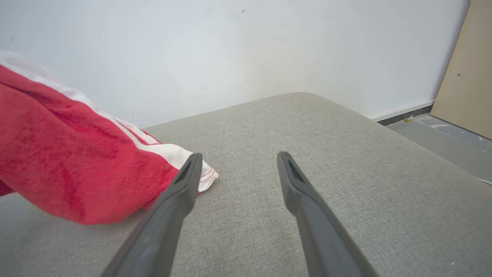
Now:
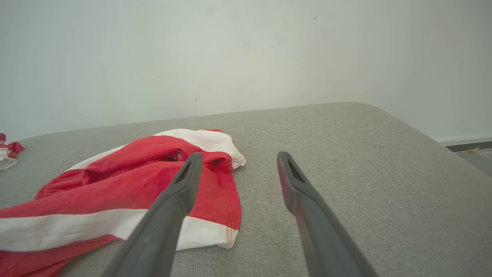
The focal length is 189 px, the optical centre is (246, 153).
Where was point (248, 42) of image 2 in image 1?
[176, 42]
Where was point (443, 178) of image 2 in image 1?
[377, 157]
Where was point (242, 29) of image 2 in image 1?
[166, 29]
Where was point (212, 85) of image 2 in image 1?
[145, 94]
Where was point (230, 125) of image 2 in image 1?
[162, 136]
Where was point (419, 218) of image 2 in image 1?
[357, 207]
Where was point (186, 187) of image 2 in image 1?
on the gripper
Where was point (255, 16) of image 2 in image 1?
[177, 14]
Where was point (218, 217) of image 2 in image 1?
hidden
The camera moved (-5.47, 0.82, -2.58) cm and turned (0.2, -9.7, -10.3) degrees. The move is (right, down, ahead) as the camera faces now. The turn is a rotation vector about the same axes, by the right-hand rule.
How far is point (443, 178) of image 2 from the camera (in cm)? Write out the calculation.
In image 1: (377, 157)
Lens distortion: too large to triangulate
Estimated depth ≈ 24.1 cm
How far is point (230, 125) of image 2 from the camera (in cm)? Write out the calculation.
In image 1: (162, 136)
Lens distortion: small
With the camera's turn undone = (162, 136) rotated by (-0.2, 9.7, 10.3) degrees = (202, 126)
Shift in x = 202 - 230 = -28 px
Pixels from centre = 202 - 246 = -44 px
Depth = (focal length * move right - pixels from centre * move ahead) / shift = (189 * (-5.47) - (-44) * (-2.58)) / (-28) = (-1033.83 - 113.52) / (-28) = -1147.35 / (-28) = 41.0 cm
